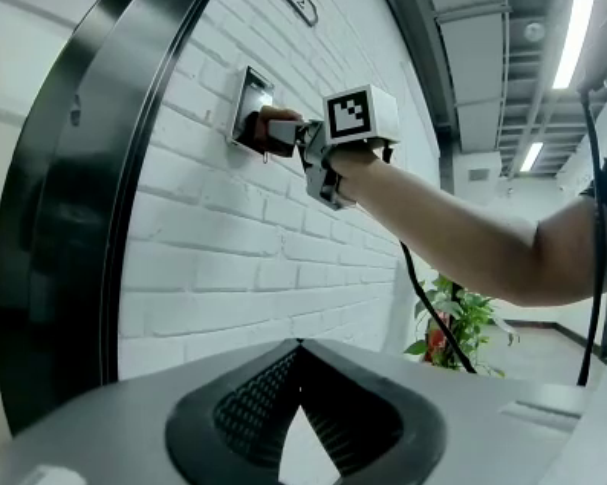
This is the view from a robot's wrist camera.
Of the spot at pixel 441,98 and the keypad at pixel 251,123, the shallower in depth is the keypad at pixel 251,123.
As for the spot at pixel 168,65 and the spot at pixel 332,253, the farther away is the spot at pixel 332,253.
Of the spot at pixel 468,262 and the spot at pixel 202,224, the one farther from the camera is the spot at pixel 202,224.
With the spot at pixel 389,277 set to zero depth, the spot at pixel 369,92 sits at -888 mm.
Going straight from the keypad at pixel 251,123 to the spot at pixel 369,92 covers 214 mm.
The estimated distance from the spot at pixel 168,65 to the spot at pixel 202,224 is 238 mm.
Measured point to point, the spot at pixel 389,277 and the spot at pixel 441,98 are 3159 mm apart.
